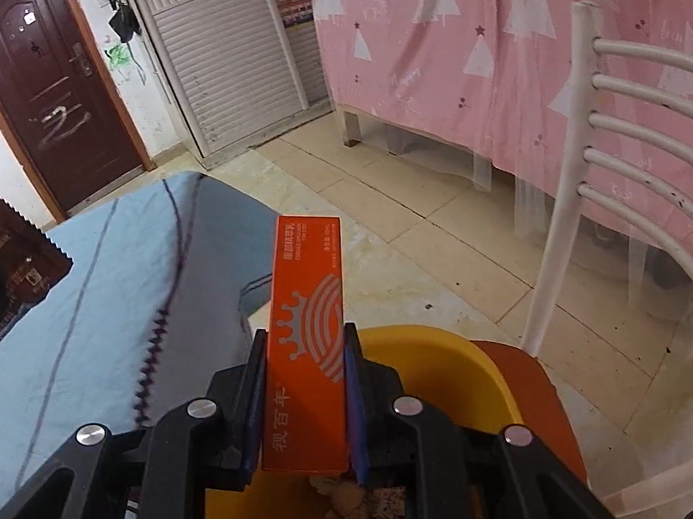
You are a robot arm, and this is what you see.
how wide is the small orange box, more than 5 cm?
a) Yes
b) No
b) No
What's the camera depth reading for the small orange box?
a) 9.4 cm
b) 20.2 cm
a) 9.4 cm
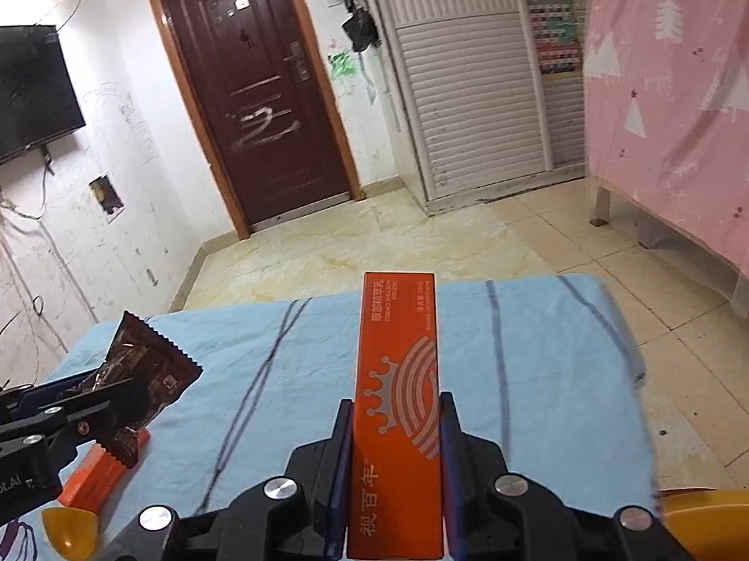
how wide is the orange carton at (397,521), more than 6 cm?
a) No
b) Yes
a) No
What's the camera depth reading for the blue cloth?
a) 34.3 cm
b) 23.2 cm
b) 23.2 cm
